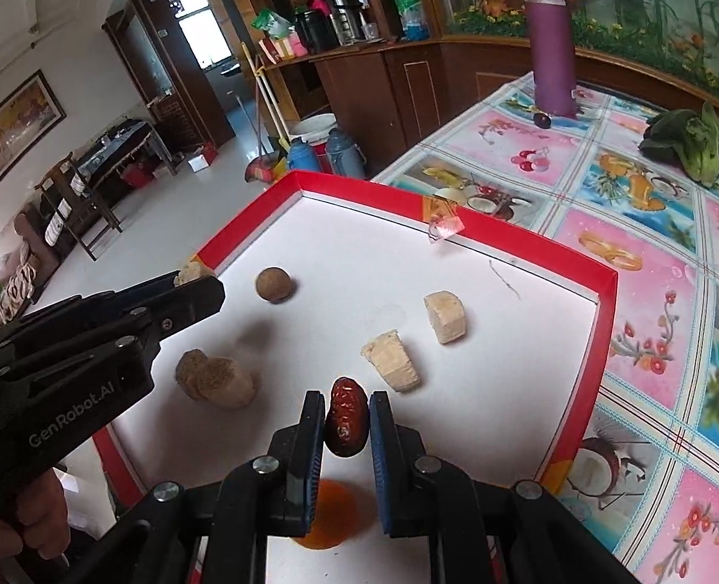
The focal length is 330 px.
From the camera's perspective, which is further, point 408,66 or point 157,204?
point 157,204

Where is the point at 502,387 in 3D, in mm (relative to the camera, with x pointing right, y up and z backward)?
(72, -47, -150)

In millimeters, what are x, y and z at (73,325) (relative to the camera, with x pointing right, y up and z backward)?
(-136, -13, -114)

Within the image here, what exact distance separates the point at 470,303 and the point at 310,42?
1607 millimetres

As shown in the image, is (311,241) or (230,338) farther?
(311,241)

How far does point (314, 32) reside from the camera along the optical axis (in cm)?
118.4

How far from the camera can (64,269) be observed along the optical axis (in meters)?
2.566

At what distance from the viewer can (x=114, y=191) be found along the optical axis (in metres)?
3.011

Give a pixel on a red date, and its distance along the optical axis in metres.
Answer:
[346,423], 0.110 metres

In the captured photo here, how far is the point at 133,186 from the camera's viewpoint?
3.161 metres

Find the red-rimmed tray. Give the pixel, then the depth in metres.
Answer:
(603, 296), 0.156 metres

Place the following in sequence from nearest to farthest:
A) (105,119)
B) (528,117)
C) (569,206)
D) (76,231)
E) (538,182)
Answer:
(569,206)
(538,182)
(528,117)
(76,231)
(105,119)

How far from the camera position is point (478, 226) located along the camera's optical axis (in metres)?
0.198

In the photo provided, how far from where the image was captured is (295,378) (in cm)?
17.8

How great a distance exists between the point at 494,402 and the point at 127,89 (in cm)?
522.4

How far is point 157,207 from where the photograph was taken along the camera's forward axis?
2.521m

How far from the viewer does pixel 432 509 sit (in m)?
0.065

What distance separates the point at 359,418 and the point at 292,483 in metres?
0.044

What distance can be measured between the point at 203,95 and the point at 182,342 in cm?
358.3
